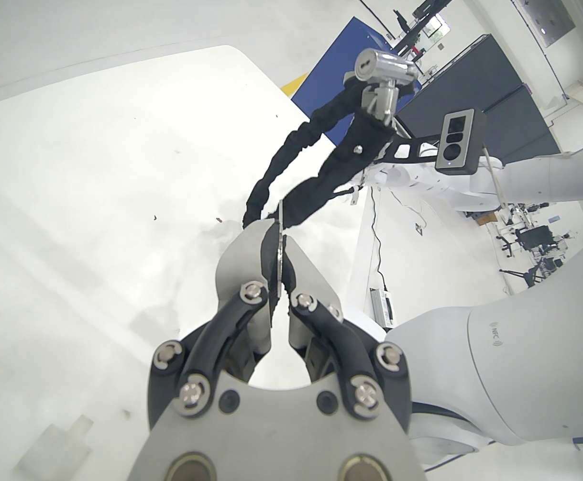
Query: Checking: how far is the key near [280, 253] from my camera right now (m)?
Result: about 0.119 meters
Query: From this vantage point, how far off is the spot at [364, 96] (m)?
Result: about 0.184 meters
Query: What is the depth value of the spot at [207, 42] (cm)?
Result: about 167.4 centimeters
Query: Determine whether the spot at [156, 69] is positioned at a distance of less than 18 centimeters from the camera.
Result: no
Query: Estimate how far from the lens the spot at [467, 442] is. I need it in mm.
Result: about 351 millimeters
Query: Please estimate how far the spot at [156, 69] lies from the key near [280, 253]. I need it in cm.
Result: about 51.3 centimeters
